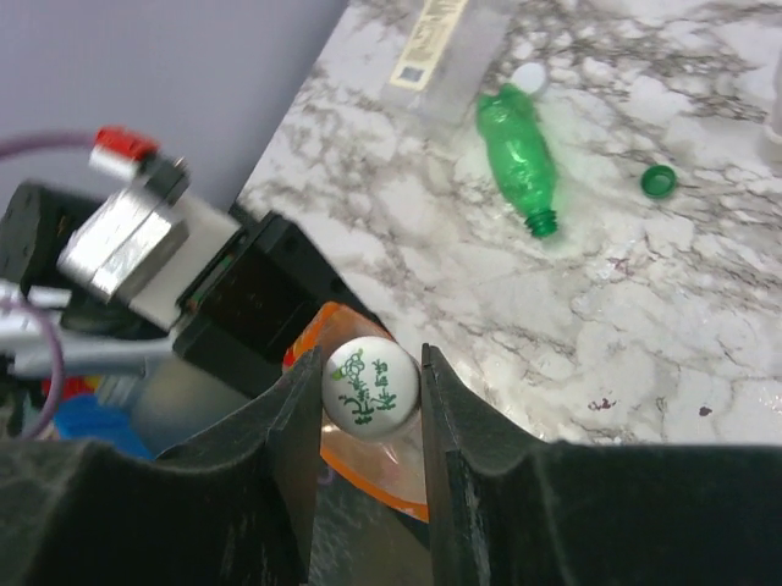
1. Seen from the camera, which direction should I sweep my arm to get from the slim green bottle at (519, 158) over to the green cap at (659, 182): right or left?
right
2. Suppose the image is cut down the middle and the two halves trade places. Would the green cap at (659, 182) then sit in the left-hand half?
yes
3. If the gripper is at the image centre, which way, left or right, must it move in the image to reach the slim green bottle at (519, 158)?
right
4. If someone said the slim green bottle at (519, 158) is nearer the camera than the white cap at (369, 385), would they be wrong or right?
wrong
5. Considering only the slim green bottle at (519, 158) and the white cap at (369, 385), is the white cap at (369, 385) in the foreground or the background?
the foreground
